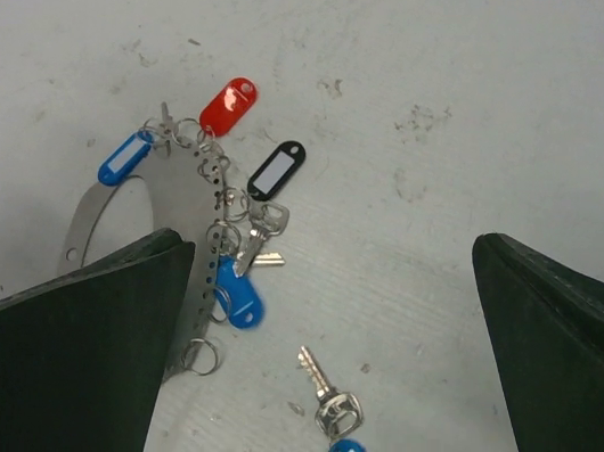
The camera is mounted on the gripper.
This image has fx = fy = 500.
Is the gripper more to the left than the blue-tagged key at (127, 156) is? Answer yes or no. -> No
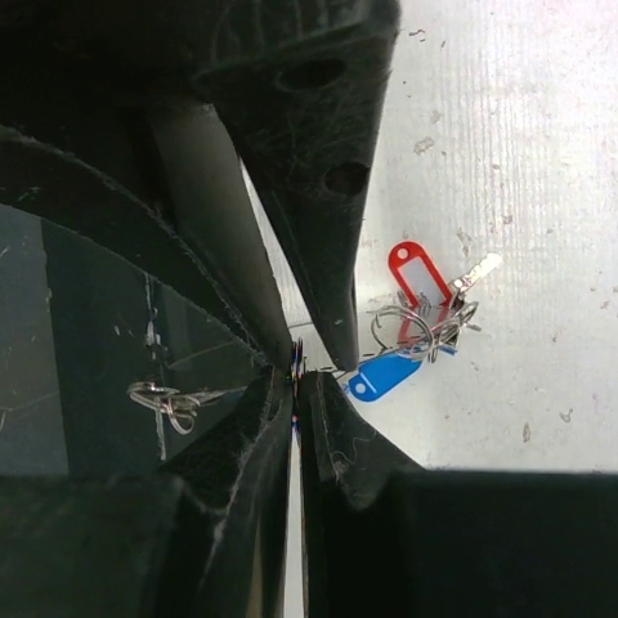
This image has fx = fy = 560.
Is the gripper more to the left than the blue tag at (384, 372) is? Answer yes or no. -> Yes
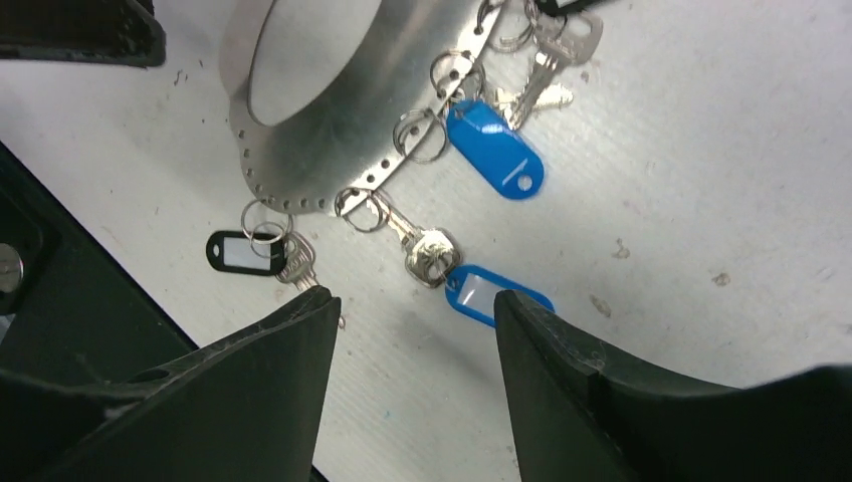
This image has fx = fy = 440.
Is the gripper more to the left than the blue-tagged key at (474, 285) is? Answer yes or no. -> Yes
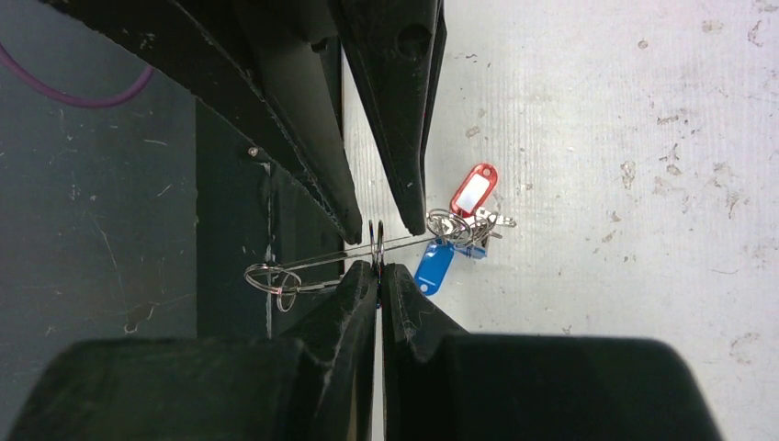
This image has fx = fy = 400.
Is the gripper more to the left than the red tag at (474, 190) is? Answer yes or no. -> Yes
